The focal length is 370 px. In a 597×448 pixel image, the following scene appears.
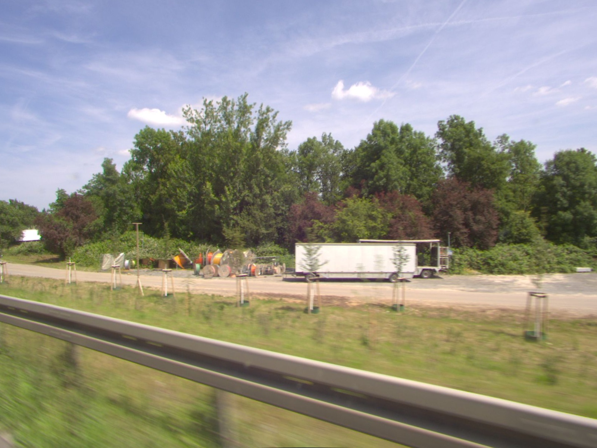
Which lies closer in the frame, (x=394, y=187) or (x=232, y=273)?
(x=232, y=273)

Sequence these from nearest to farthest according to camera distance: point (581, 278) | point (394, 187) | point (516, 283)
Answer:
point (516, 283) < point (581, 278) < point (394, 187)

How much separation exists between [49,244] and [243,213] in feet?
90.4

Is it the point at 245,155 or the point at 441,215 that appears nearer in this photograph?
the point at 441,215

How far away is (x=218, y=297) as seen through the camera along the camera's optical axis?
23788 mm

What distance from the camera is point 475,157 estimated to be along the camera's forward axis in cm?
4165

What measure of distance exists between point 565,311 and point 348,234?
2077 centimetres

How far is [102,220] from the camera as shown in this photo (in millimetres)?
50928

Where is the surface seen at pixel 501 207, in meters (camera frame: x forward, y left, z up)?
(40.43, -22.50, 1.77)

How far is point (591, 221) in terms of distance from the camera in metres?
38.4

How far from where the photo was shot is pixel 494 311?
2136 cm

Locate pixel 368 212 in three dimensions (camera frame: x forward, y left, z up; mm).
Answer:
(38589, -7405, 1108)

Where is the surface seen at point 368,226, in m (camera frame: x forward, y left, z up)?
(37.90, -7.28, -0.22)

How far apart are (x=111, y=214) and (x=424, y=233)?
138 feet

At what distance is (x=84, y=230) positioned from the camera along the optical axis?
170ft

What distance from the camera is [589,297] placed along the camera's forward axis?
81.5 feet

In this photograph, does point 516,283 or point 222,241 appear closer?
point 516,283

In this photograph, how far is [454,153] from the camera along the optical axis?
5134cm

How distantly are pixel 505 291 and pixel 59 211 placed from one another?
54008 mm

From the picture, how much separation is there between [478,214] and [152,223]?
51.7 m

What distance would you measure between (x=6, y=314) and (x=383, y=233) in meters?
36.2

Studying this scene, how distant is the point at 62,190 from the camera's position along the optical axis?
60037 mm

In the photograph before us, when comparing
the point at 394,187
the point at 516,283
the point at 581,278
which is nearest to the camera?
the point at 516,283
